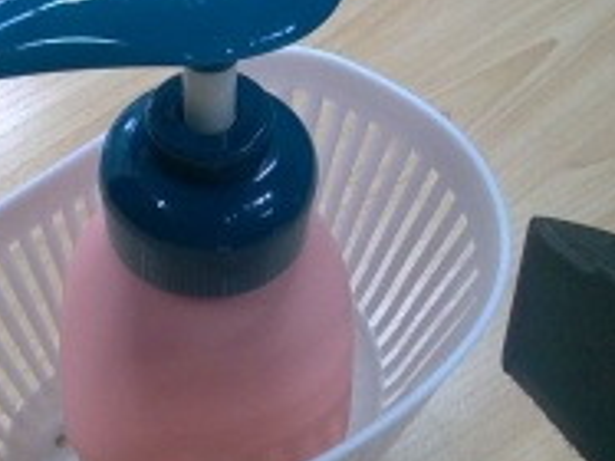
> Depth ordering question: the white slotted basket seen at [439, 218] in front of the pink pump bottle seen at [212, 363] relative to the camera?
no
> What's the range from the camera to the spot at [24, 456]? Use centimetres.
20.6
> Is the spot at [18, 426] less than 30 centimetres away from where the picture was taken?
yes
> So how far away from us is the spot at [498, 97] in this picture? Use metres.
0.329
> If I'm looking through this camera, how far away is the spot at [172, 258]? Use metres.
0.118
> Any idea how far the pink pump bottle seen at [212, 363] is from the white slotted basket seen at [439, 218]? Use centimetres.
8.1
